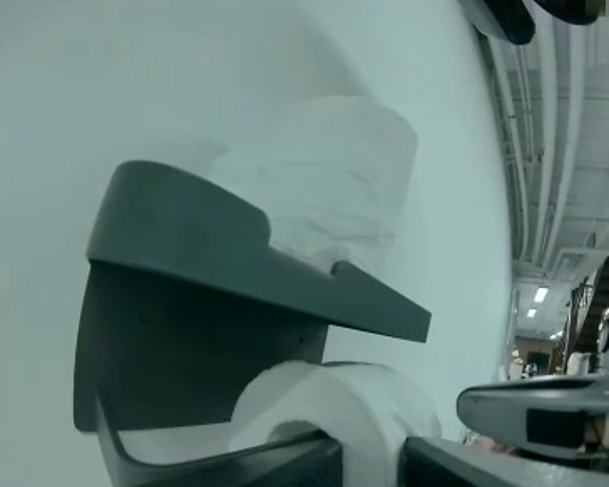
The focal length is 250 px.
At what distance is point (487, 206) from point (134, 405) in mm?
1081

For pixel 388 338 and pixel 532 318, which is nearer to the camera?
pixel 388 338

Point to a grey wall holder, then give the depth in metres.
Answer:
(184,313), 0.132 metres

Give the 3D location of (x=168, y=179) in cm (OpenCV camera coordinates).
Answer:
(-3.0, -1.5, 5.7)

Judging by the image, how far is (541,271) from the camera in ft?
8.278

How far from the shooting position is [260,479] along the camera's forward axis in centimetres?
4.7

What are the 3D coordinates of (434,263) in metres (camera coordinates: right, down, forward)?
(0.221, 0.028, 0.398)

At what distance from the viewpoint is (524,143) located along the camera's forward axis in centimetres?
133.9

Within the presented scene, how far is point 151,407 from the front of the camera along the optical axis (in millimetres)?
111

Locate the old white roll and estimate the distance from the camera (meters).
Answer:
(348, 414), 0.083 meters

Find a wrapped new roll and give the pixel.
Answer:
(335, 178)

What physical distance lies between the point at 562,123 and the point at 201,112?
83.73 inches

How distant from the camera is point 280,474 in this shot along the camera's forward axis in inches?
2.03

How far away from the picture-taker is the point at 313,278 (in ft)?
0.249

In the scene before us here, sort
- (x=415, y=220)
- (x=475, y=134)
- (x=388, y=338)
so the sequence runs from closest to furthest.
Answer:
(x=388, y=338) → (x=415, y=220) → (x=475, y=134)

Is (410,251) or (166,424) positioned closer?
(166,424)

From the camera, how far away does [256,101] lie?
0.166 metres

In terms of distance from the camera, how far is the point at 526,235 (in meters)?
2.150

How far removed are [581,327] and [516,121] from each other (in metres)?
3.465

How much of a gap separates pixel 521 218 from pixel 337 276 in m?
2.818
